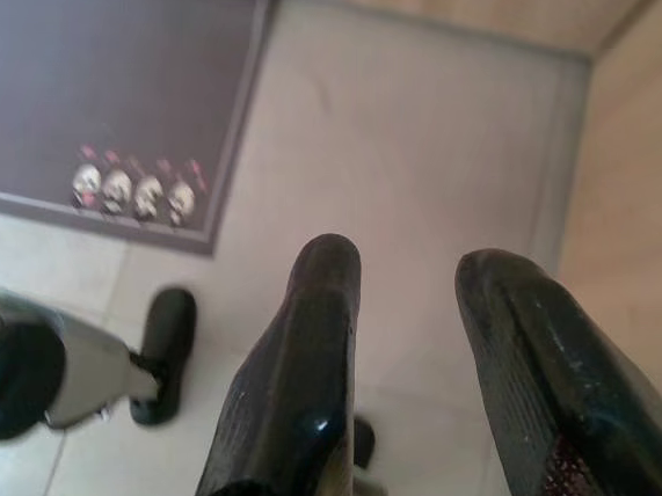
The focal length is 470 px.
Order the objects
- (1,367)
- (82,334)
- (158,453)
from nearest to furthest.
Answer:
(1,367) → (82,334) → (158,453)

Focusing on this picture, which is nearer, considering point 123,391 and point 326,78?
point 123,391

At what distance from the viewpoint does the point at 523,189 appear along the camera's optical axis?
68.4 centimetres

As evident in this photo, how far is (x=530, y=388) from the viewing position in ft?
0.21

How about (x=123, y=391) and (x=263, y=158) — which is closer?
(x=123, y=391)

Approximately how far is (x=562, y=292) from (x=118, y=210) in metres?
0.70

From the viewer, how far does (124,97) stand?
707 mm

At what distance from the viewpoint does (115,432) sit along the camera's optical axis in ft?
2.09

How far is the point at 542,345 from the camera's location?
0.06 m

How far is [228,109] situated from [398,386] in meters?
0.47

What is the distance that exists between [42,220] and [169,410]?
331mm

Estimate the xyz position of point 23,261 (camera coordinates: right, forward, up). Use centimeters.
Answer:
(-43.4, 67.3, -1.9)

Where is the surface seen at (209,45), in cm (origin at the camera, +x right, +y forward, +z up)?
(-18.5, 71.6, 30.8)

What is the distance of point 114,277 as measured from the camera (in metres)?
0.67

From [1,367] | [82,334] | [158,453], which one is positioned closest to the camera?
[1,367]

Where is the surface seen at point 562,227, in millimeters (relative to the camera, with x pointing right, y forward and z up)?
(335, 668, 29)

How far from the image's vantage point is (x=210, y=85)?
70.7 cm

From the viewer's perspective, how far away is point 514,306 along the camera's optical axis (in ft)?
0.23

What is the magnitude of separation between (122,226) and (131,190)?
0.176 ft

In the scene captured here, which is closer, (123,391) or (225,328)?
(123,391)

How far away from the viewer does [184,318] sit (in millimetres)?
644

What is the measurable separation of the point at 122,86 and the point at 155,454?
531mm

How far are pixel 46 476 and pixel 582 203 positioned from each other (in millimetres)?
785
